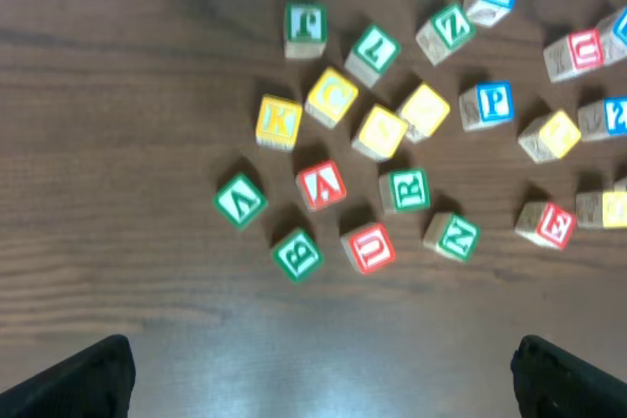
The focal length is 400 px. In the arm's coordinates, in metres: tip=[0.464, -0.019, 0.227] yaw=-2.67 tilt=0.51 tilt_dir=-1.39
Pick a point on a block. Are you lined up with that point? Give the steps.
Block: at (332, 96)
Going straight down, the gripper lands at: (274, 268)
Gap right in the picture ≈ 0.041 m
Gap up in the picture ≈ 0.133 m
Picture right, in the arm's axes = (cos(yaw), sin(yaw)) = (cos(-2.67), sin(-2.67)) = (-0.891, -0.454)
Picture up, in the arm's axes = (-sin(yaw), cos(yaw)) = (0.454, -0.891)
Move = gap right * picture right + gap up * picture up = 0.041 * (-0.891, -0.454) + 0.133 * (0.454, -0.891) = (0.024, -0.137) m
Target = tip + move = (0.464, -0.019) + (0.024, -0.137) = (0.488, -0.156) m
Length of the move = sqrt(0.024^2 + (-0.137)^2) = 0.139 m
Lined up (within 0.02 m)? 0.139 >= 0.02, so no
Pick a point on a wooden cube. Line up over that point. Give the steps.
Wooden cube: at (551, 137)
Going straight down, the gripper lands at: (274, 268)
Gap right in the picture ≈ 0.225 m
Gap up in the picture ≈ 0.110 m
Picture right, in the arm's axes = (cos(yaw), sin(yaw)) = (cos(-2.67), sin(-2.67)) = (-0.891, -0.454)
Picture up, in the arm's axes = (-sin(yaw), cos(yaw)) = (0.454, -0.891)
Move = gap right * picture right + gap up * picture up = 0.225 * (-0.891, -0.454) + 0.110 * (0.454, -0.891) = (-0.151, -0.200) m
Target = tip + move = (0.464, -0.019) + (-0.151, -0.200) = (0.313, -0.219) m
Length of the move = sqrt((-0.151)^2 + (-0.200)^2) = 0.251 m
Lined up before moving (within 0.02 m)? 0.251 >= 0.02, so no
